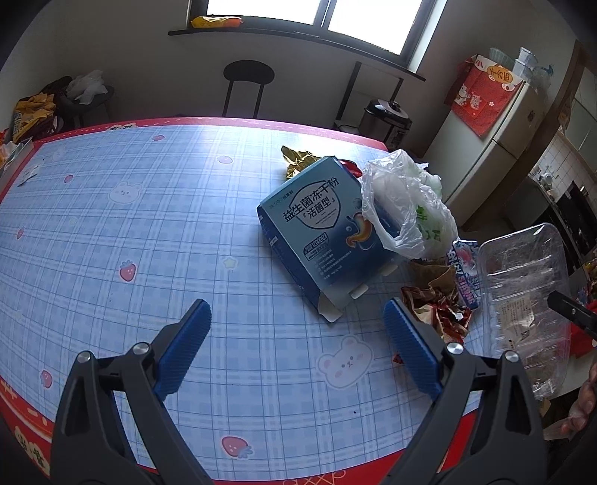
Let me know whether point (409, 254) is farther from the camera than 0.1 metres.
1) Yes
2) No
1) Yes
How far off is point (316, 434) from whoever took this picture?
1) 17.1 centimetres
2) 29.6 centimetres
1) 17.1 centimetres
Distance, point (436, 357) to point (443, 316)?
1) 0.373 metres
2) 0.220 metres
2) 0.220 metres
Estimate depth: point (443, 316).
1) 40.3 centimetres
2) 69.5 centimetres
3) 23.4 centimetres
3) 23.4 centimetres
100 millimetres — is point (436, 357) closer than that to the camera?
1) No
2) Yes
2) Yes
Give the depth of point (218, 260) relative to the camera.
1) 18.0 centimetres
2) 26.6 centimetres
2) 26.6 centimetres
